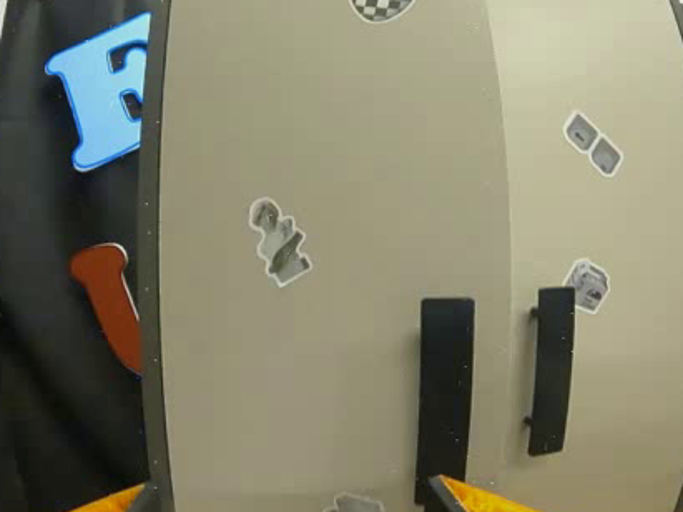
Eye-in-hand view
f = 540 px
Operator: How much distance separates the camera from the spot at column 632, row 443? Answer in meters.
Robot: 0.364 meters
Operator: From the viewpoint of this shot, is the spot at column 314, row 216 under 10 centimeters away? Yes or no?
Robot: no
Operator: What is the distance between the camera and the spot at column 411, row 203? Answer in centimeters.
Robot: 31.3 centimeters
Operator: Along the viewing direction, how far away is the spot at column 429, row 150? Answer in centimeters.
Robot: 31.1 centimeters
